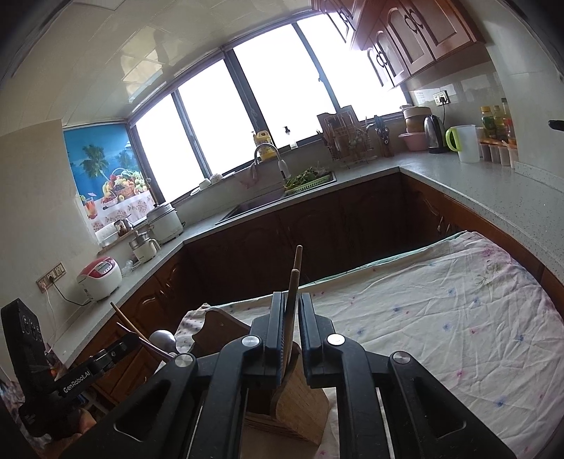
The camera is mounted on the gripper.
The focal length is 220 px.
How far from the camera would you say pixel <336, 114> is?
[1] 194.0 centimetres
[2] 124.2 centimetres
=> [2] 124.2 centimetres
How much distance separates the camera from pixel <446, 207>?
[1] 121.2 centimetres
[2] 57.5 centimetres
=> [2] 57.5 centimetres
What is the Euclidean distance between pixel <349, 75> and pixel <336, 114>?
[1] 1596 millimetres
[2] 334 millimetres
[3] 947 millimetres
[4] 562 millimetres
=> [4] 562 millimetres
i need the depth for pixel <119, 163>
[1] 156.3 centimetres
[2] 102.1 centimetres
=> [1] 156.3 centimetres
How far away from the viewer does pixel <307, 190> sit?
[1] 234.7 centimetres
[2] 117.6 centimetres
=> [2] 117.6 centimetres
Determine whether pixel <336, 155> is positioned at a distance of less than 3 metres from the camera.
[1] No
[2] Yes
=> [2] Yes
